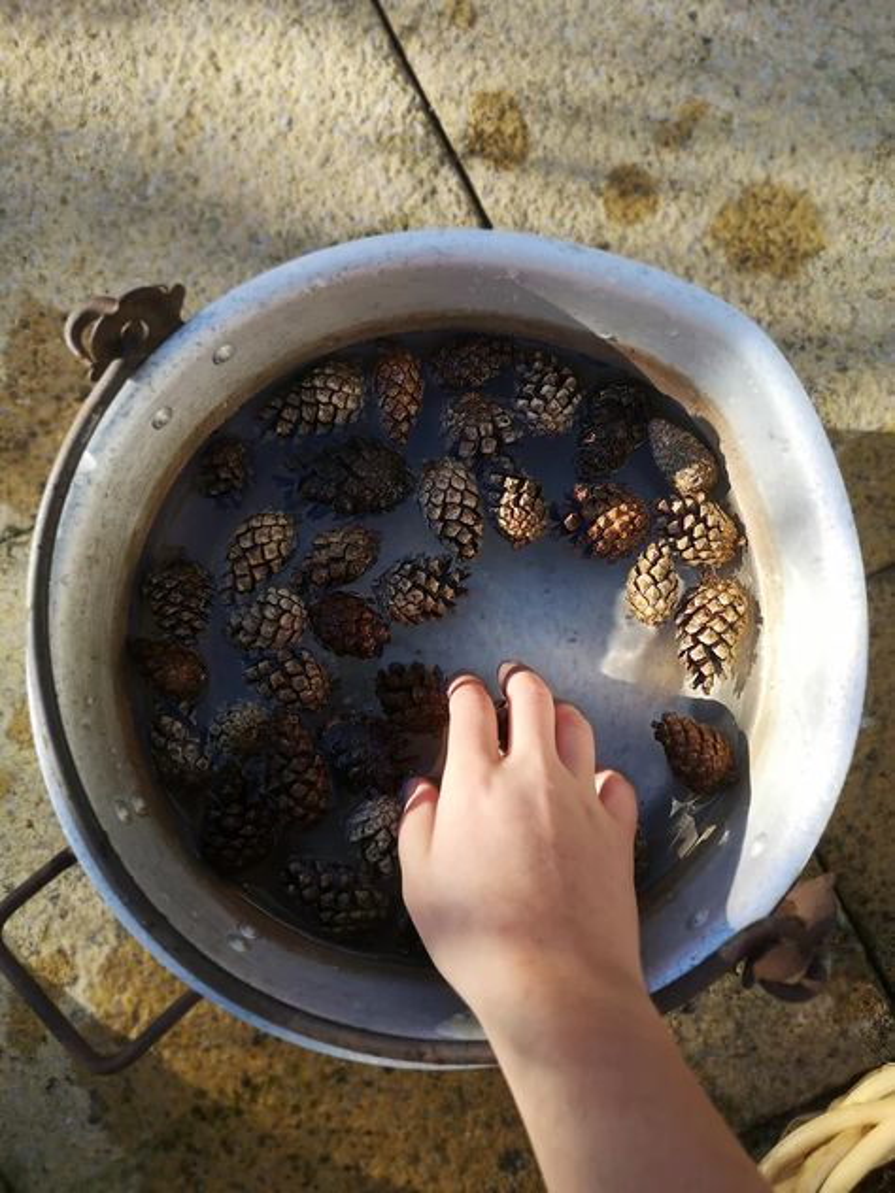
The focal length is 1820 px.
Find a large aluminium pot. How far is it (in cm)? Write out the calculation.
Pixel: (357, 310)
Edges: (40, 763), (833, 463)
Size in the image = √((833 - 40)² + (763 - 463)²) = 848 px
Actual size ≈ 34.0 cm
Depth = focal length × actual size / size in the image = 1820 × 34.0 / 848 = 73.0 cm
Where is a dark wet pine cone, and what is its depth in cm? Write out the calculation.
Pixel: (355, 478)
Edges: (301, 478), (412, 478)
Size in the image = 412 - 301 = 111 px
Actual size ≈ 4.8 cm
Depth = focal length × actual size / size in the image = 1820 × 4.8 / 111 = 78.7 cm
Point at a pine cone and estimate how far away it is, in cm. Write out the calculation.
Pixel: (712, 629)
Edges: (699, 686), (722, 580)
Size in the image = √((722 - 699)² + (686 - 580)²) = 108 px
Actual size ≈ 4.7 cm
Depth = focal length × actual size / size in the image = 1820 × 4.7 / 108 = 79.2 cm
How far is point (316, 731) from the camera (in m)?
0.79
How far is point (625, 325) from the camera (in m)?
0.76
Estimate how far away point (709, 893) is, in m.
0.75
